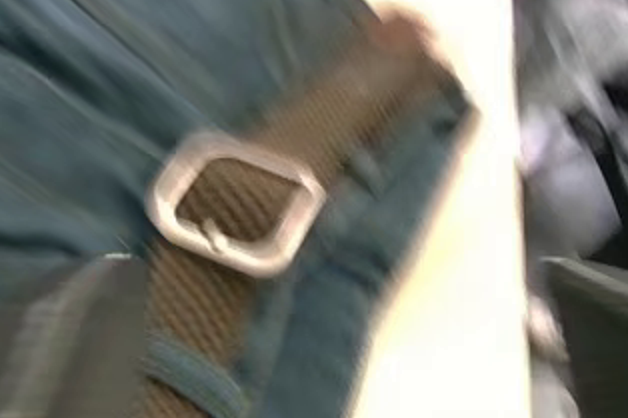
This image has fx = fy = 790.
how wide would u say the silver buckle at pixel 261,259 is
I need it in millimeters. roughly 47 mm
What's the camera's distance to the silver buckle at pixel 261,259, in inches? roughly 8.9 in
